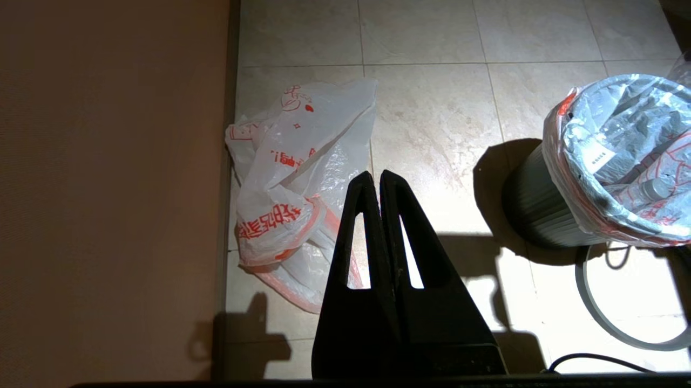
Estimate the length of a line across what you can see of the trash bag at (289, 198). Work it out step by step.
True span: about 40.5 cm
Opposite edges: (277, 291), (305, 84)
Span in the image = sqrt((305 - 277)^2 + (291 - 84)^2) = 209 px
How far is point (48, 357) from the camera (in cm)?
25.5
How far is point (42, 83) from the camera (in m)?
0.259
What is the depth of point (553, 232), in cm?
69.7
